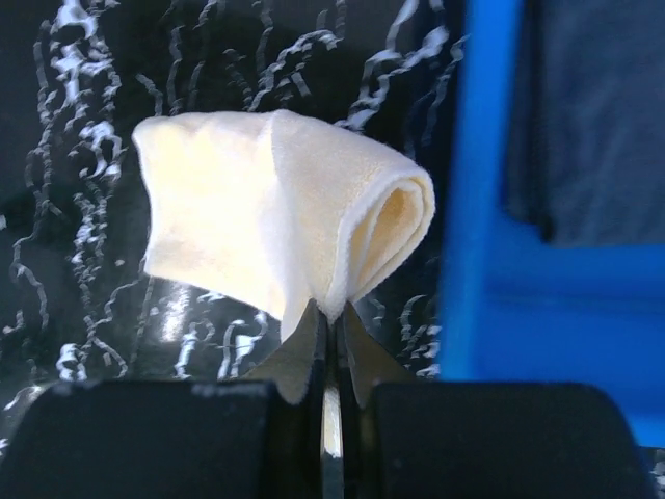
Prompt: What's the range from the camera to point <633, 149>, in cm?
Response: 26.5 cm.

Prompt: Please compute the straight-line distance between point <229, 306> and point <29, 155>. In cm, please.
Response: 19.5 cm.

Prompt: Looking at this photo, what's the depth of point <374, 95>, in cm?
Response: 29.0 cm.

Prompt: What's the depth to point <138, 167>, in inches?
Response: 12.3 in.

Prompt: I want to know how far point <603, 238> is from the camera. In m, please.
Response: 0.278 m.

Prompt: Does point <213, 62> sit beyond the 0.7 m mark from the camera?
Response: No.

